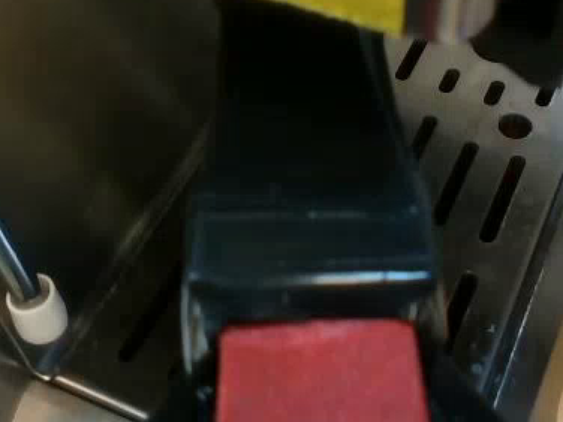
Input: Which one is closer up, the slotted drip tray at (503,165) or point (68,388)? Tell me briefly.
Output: Closer: point (68,388)
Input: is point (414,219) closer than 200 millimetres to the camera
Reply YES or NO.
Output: YES
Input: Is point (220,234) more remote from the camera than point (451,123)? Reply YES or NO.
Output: NO
